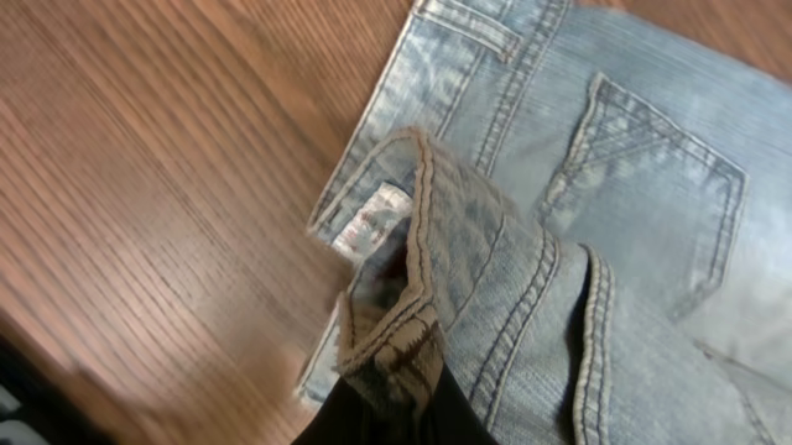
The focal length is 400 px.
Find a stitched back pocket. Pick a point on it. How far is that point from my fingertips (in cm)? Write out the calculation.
Where the fingertips would meet: pixel (393, 365), depth ~ 9.5 cm
Stitched back pocket: pixel (645, 195), depth ~ 22.6 cm
Forward = object depth - fingertip depth = 22.6 - 9.5 = 13.1 cm
Right of the fingertips ~ 14.2 cm
Down from the fingertips ~ -4.9 cm
Total distance = sqrt(forward**2 + right**2 + down**2) = sqrt(13.1**2 + 14.2**2 + (-4.9)**2) = 19.9 cm
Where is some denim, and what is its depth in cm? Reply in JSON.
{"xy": [616, 131], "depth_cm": 21.9}
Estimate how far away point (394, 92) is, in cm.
20.6
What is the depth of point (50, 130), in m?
0.196
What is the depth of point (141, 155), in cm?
20.1
